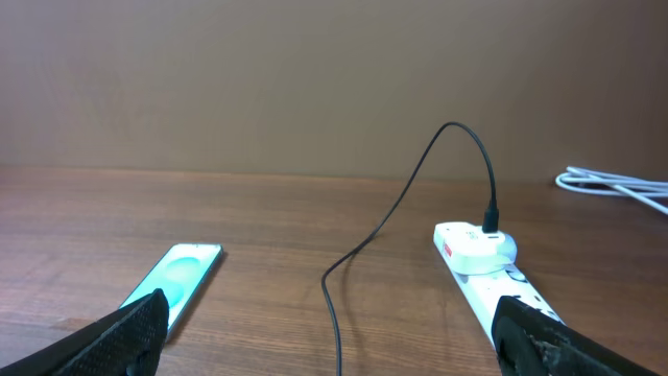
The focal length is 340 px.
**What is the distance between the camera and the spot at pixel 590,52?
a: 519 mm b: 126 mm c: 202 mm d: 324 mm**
a

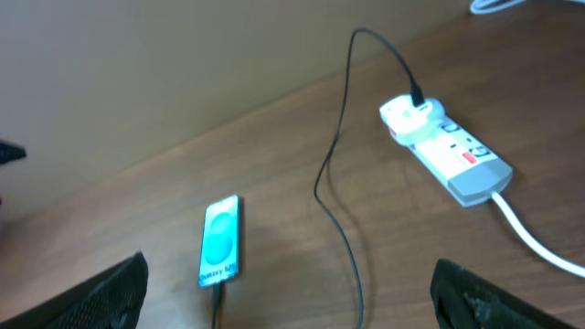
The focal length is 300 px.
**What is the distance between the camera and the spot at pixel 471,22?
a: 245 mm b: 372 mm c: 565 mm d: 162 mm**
c

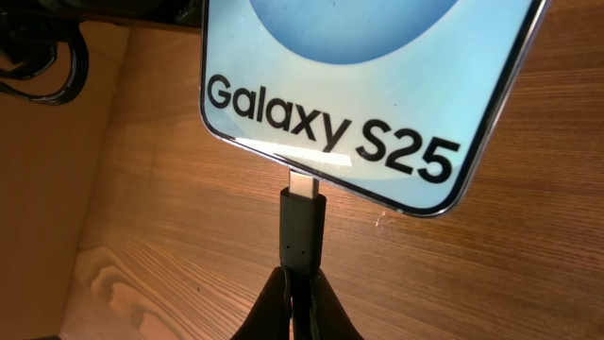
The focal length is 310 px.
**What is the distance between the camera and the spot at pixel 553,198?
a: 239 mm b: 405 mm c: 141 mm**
a

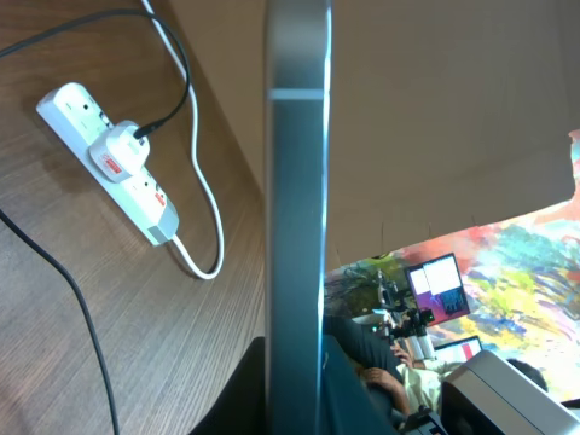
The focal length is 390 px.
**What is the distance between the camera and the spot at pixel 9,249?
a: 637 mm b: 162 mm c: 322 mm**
c

